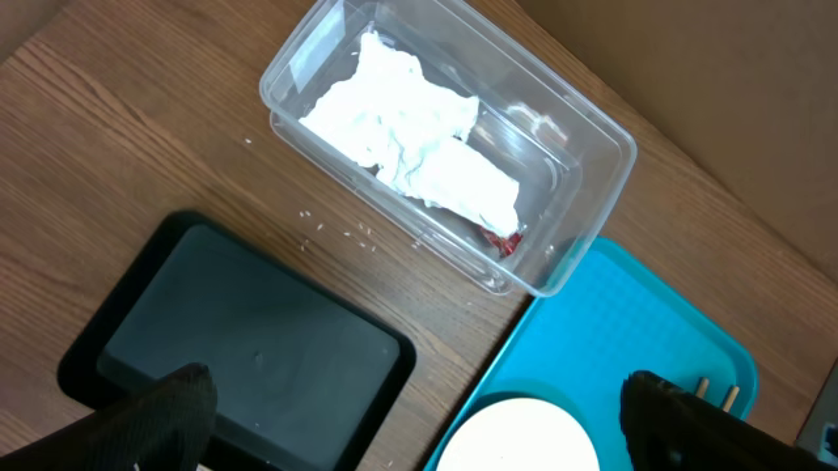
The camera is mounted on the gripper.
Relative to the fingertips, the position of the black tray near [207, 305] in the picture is higher.
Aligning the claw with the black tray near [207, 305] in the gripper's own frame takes 0.210 m left and 0.171 m down.
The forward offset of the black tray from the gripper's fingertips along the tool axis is 0.272 m.
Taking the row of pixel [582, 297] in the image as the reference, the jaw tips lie below it.
